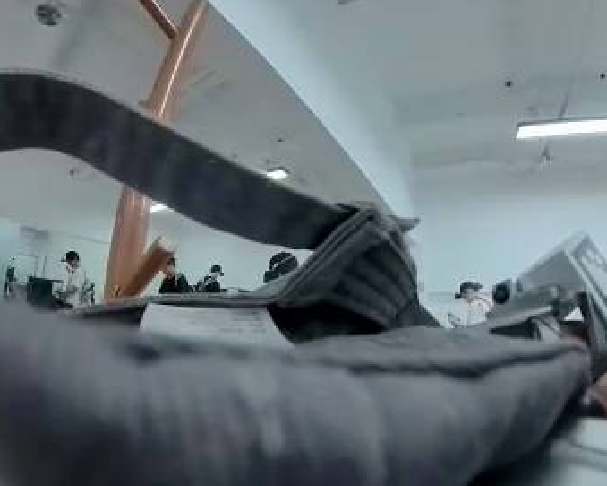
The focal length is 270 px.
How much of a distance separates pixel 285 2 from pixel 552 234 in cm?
353.4

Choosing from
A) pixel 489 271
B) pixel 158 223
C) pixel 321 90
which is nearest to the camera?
pixel 321 90

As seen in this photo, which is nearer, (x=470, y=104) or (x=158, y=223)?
(x=470, y=104)

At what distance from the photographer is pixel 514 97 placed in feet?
6.527

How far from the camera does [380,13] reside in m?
1.471

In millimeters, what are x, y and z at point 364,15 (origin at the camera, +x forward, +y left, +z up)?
(1490, -422, 1550)

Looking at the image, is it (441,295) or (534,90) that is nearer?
(534,90)

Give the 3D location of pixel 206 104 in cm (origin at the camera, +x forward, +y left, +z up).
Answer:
(218.1, 86.6, 123.4)

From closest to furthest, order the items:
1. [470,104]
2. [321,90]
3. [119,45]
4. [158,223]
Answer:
[321,90], [119,45], [470,104], [158,223]

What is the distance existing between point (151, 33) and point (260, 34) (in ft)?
4.736

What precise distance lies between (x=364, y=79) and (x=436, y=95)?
87.5cm

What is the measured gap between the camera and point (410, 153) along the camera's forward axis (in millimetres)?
2935

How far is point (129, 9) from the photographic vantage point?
1.325 m

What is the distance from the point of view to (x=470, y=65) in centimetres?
178.3

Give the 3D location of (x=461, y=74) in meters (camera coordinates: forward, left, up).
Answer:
(1.882, -1.343, 1.419)

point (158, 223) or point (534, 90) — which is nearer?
point (534, 90)

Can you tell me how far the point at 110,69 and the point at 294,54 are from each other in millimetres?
1950

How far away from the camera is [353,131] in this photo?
1.524 meters

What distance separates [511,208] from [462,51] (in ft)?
6.464

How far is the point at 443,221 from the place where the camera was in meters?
3.048

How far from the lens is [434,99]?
2171mm

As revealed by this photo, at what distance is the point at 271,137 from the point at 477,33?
80.06 inches

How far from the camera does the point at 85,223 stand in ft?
11.404
